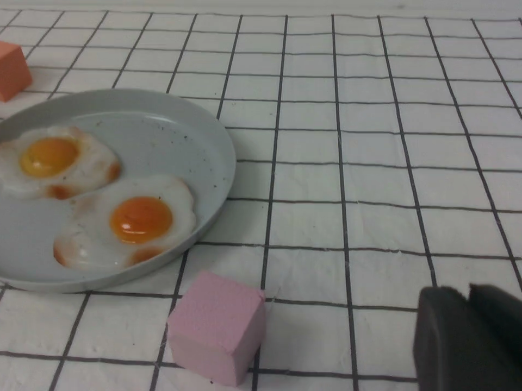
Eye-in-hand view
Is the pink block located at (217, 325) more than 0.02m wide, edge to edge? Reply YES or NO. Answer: YES.
